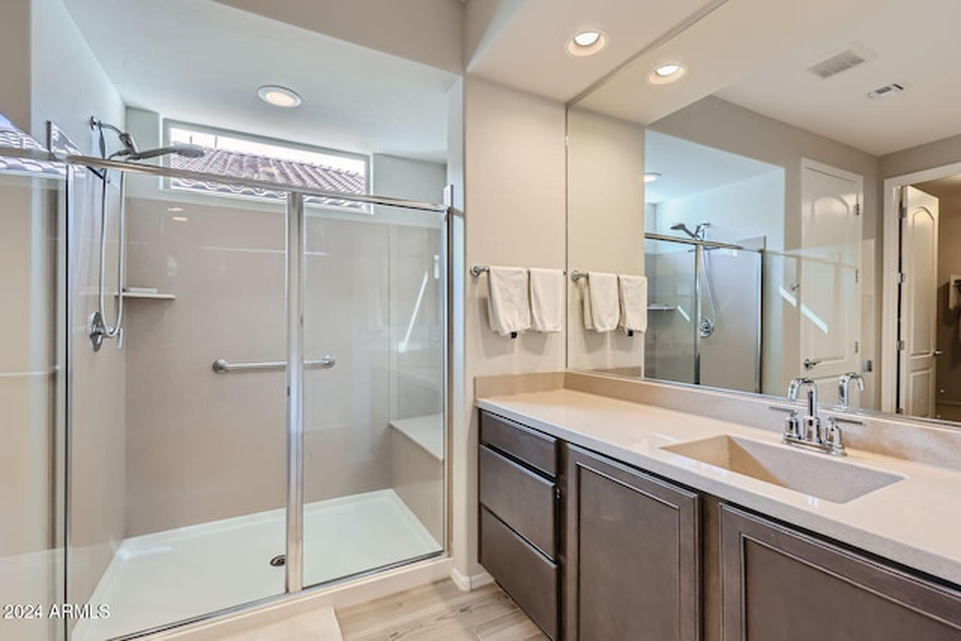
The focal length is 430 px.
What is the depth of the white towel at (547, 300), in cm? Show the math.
Opposite edges: (547, 269), (547, 332)
True size ≈ 31.8 cm
Apparent size = 332 - 269 = 63 px
Depth = focal length × true size / apparent size = 430 × 31.8 / 63 = 217.0 cm
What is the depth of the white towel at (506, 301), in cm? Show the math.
Opposite edges: (506, 266), (510, 336)
True size ≈ 33.2 cm
Apparent size = √((510 - 506)² + (336 - 266)²) = 70 px
Depth = focal length × true size / apparent size = 430 × 33.2 / 70 = 203.9 cm
